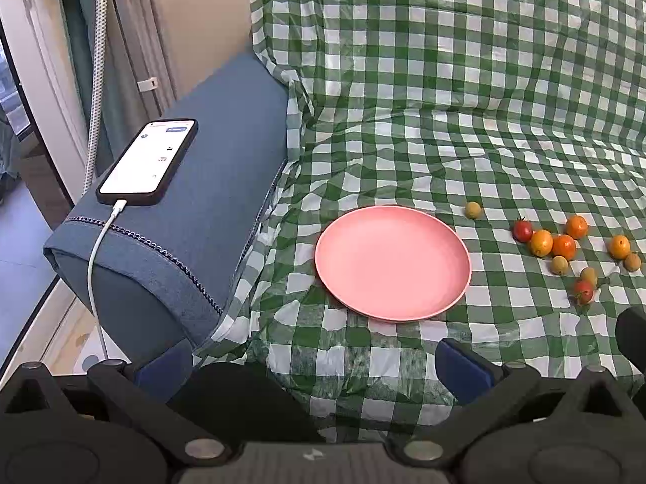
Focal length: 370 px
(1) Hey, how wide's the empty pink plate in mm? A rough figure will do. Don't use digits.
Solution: Two hundred three millimetres.
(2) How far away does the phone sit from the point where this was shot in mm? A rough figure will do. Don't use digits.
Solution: Three hundred eighty millimetres.
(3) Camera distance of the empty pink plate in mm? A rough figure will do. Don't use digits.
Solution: Four hundred ninety millimetres.
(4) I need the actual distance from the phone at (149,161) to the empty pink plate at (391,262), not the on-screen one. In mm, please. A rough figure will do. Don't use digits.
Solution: Three hundred twenty-eight millimetres.
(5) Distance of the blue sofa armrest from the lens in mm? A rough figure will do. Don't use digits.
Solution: Three hundred fifty-nine millimetres.
